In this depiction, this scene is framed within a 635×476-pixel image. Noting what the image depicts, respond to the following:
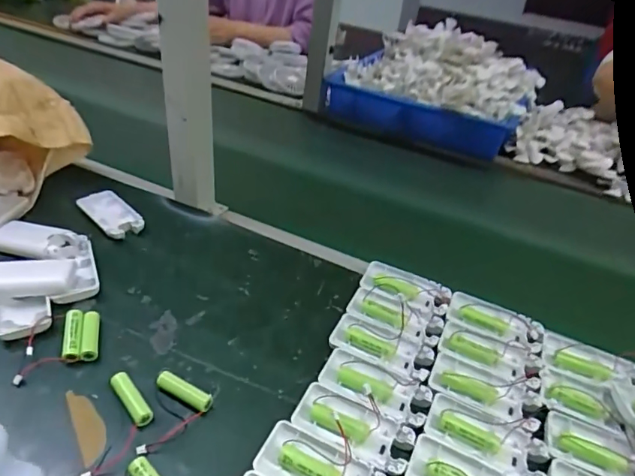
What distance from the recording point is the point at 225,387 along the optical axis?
1.347 feet

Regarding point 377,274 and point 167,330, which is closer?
point 167,330

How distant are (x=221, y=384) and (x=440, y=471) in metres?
0.192

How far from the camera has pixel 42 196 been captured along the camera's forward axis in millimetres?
606

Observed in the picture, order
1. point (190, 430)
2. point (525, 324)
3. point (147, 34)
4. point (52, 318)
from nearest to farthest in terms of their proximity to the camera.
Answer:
point (190, 430) < point (52, 318) < point (525, 324) < point (147, 34)

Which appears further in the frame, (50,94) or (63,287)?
(50,94)

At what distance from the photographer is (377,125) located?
2.882 feet

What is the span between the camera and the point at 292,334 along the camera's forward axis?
1.511 feet

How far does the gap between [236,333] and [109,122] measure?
59.8 centimetres

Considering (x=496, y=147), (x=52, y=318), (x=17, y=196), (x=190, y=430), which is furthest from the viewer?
(x=496, y=147)

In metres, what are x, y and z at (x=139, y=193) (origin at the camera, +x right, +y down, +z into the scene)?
(-0.235, -0.059, 0.618)

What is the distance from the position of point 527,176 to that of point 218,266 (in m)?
0.561

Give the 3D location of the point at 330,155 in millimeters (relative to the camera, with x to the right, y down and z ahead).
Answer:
(23, -144, 815)

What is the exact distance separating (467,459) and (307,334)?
17.6 centimetres

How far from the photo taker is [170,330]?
449mm

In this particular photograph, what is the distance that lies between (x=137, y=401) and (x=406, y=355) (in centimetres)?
24.0

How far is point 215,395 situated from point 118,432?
79 mm

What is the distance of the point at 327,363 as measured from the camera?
0.425m

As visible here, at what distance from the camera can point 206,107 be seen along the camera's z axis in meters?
0.588

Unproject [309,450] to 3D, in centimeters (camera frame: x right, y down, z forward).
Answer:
(-0.6, 16.2, 35.7)

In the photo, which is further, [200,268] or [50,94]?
[50,94]

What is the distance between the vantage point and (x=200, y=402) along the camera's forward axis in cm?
38.3

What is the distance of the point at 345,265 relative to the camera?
1.781 ft
